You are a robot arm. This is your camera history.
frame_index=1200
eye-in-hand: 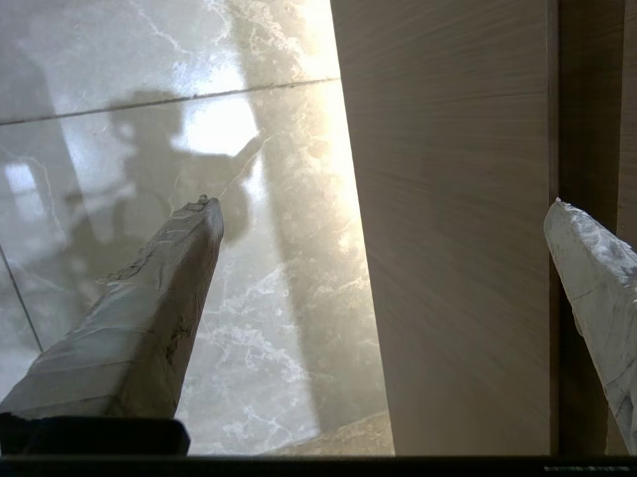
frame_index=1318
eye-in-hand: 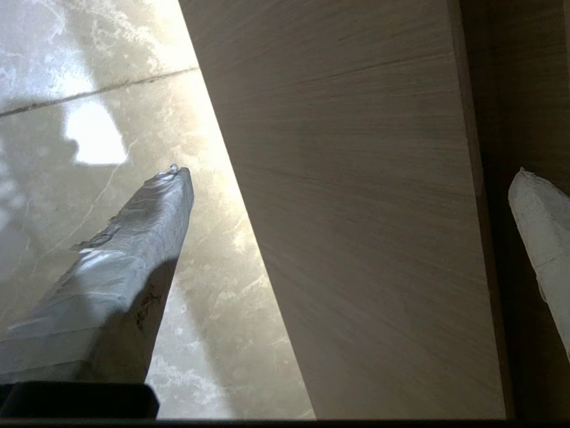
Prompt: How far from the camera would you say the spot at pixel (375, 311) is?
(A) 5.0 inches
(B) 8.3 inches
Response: B

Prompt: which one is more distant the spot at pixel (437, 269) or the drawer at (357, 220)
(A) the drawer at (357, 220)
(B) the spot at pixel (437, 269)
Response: A

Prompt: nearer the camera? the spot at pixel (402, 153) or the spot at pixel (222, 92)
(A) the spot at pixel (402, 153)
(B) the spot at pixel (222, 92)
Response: A

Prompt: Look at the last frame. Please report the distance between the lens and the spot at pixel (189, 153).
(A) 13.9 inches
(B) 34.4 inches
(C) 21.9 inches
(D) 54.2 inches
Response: C

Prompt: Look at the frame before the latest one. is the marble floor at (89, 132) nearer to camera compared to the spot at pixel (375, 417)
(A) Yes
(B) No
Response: A

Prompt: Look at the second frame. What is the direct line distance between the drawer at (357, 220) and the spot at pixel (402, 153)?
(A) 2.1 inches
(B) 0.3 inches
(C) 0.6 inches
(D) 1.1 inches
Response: A

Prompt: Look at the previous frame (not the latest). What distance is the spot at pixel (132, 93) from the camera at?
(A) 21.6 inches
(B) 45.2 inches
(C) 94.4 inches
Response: A

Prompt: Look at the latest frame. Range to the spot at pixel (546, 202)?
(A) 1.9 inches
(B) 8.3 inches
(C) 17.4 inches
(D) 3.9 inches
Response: D

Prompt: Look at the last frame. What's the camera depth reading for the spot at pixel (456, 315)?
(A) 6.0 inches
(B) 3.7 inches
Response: A

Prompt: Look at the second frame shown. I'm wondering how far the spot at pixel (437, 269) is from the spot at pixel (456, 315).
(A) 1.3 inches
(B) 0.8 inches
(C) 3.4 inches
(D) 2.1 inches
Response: B

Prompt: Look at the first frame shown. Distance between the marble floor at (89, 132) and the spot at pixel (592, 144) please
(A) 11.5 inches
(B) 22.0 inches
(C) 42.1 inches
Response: B

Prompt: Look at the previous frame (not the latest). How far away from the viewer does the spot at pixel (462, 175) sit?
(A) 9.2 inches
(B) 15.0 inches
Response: A

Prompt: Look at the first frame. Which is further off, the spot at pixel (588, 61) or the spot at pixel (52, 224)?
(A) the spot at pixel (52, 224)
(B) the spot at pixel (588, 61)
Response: A

